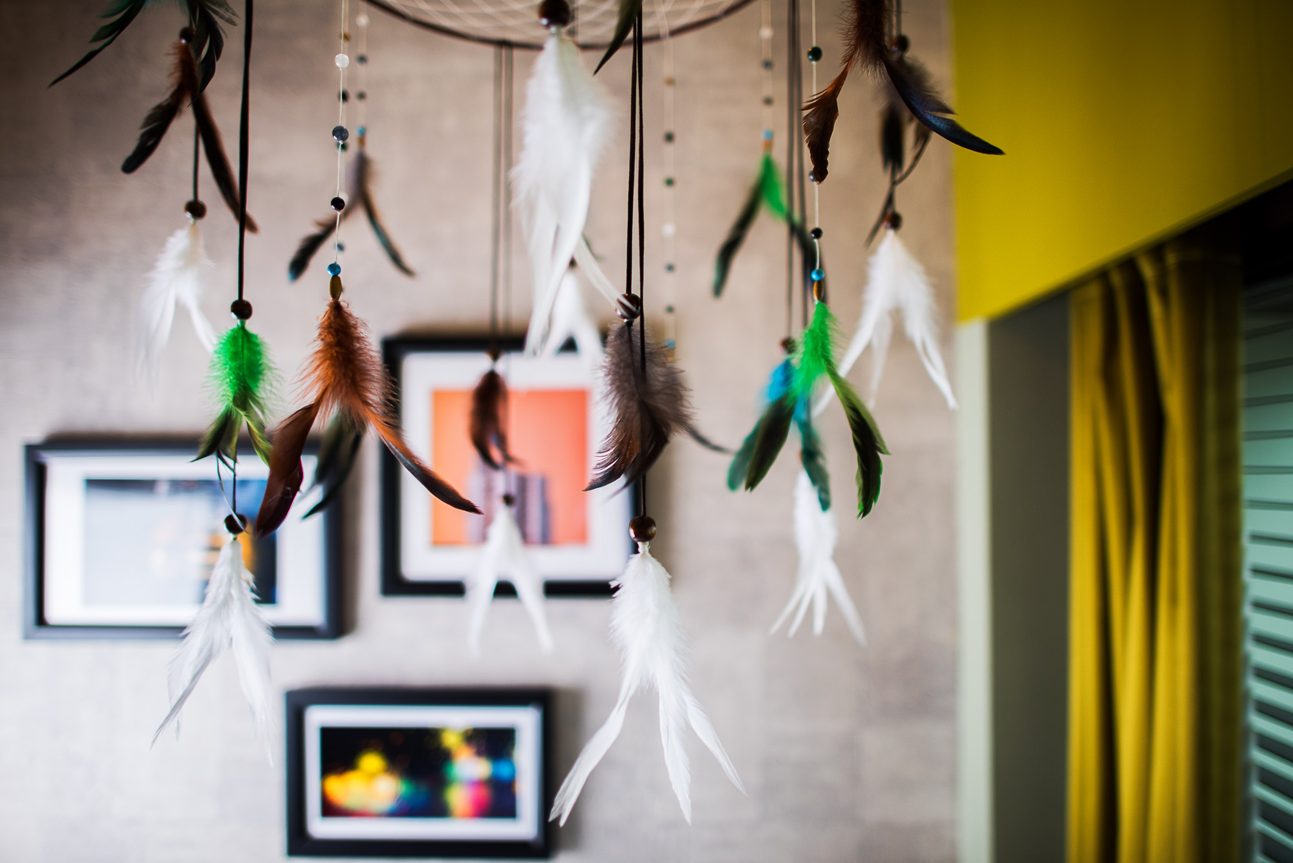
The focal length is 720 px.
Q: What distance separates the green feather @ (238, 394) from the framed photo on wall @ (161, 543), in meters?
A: 0.562
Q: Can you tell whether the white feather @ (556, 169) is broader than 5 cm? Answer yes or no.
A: No.
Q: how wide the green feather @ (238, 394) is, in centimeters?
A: 2.8
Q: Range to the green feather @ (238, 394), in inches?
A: 16.0
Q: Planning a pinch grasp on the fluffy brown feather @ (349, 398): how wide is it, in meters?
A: 0.056
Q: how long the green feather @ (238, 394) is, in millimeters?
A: 80
